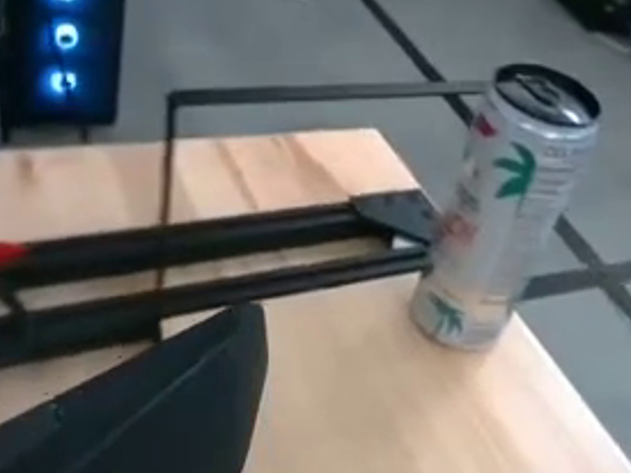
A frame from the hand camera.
The white-green can at (505, 207) appears at a camera distance of 35 cm.
Pixel (320, 37) has a depth from the camera of 262 cm.
distance from pixel (232, 458) to the white-green can at (505, 207) is roughly 27 cm
Checking pixel (402, 182) against pixel (480, 56), the one with less depth is pixel (402, 182).
Between pixel (232, 458) and pixel (349, 8), the object deeper in the scene is pixel (349, 8).
